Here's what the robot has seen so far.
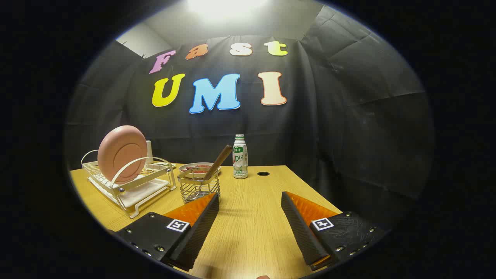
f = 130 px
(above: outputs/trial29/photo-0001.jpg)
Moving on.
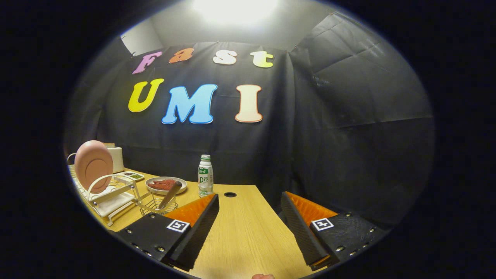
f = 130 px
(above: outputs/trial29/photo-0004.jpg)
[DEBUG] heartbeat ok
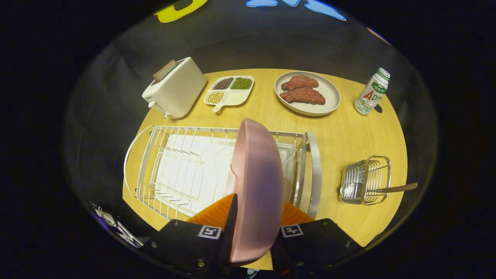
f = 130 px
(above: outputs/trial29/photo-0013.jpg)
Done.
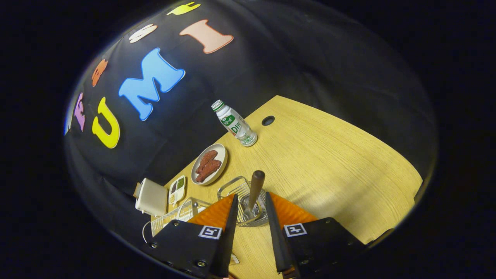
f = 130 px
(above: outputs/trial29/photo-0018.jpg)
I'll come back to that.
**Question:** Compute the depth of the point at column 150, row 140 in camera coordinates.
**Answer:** About 0.547 metres

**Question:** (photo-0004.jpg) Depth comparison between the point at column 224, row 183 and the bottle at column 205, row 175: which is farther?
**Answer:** The point at column 224, row 183

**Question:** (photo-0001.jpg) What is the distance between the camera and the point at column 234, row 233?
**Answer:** About 0.172 metres

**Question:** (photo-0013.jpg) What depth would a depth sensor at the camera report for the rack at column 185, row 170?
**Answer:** About 0.298 metres

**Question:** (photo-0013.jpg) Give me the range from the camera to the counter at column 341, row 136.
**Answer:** About 0.274 metres

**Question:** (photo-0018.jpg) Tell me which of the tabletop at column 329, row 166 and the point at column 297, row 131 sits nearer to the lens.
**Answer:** The tabletop at column 329, row 166

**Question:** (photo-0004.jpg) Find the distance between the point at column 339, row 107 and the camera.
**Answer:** About 0.474 metres

